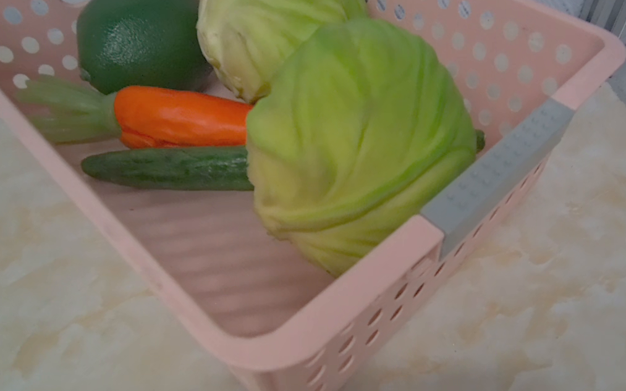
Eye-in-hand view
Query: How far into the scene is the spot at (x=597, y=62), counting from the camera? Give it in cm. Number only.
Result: 15.8
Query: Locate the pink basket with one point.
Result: (x=273, y=354)
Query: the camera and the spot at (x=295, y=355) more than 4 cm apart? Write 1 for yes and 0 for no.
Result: 1
